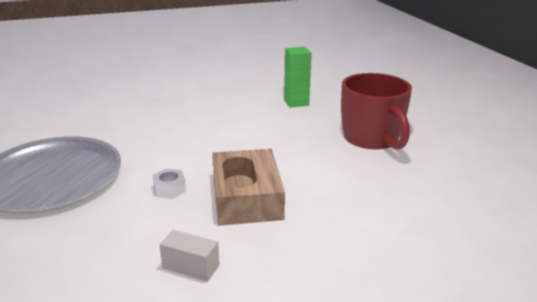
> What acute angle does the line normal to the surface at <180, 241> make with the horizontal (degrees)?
90
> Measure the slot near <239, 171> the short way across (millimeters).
33
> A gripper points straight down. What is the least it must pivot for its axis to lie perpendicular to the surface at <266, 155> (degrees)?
0
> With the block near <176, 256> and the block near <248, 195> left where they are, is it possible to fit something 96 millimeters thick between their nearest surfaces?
No.
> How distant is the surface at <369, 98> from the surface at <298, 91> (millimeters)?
161
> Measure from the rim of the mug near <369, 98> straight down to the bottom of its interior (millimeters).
67
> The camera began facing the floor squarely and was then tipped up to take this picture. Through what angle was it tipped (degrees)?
61
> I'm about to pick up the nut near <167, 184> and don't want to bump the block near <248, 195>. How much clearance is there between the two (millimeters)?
31
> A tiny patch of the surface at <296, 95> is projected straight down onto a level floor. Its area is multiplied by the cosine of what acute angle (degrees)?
90
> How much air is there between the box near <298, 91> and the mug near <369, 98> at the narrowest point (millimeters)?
81
